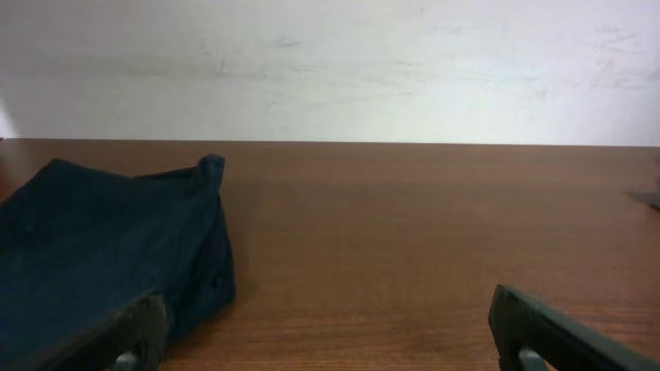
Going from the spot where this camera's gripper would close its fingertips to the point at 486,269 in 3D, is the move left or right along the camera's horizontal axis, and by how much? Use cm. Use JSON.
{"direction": "right", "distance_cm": 16.3}

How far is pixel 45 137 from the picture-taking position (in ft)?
1.955

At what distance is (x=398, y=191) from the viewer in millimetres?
481

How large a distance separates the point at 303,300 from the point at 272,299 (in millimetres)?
28

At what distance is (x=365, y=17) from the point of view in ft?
1.724

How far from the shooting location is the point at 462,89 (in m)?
0.588

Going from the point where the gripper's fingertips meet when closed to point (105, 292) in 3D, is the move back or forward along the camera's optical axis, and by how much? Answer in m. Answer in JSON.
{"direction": "forward", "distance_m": 0.140}

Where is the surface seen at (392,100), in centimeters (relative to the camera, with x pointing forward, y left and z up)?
(59.3, -10.8, 15.2)

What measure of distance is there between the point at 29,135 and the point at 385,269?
670 mm

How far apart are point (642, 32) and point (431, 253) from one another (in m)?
0.558

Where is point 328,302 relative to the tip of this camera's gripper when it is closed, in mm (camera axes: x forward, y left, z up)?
(211, 2, -73)

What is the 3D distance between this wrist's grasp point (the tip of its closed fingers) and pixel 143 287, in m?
0.203

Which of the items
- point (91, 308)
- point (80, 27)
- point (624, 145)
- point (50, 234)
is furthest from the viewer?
point (624, 145)

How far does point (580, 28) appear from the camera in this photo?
1.795ft

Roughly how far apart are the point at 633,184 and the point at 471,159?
0.793 feet

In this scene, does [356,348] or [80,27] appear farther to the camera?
[80,27]

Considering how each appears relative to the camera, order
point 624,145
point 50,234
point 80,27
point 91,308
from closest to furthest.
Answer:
point 91,308
point 50,234
point 80,27
point 624,145

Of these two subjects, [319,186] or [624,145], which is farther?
[624,145]

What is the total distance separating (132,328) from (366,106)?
0.557 m

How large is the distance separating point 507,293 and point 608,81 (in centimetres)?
71.1

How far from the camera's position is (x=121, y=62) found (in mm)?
540

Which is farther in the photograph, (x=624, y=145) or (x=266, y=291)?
(x=624, y=145)

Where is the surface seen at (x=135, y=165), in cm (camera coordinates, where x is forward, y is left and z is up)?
(52.2, 30.7, 3.3)

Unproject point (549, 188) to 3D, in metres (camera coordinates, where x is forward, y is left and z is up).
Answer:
(0.504, -0.330, -0.003)

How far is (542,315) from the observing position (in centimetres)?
7.3

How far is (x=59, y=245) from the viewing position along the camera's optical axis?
294 mm

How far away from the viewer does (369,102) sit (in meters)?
0.593
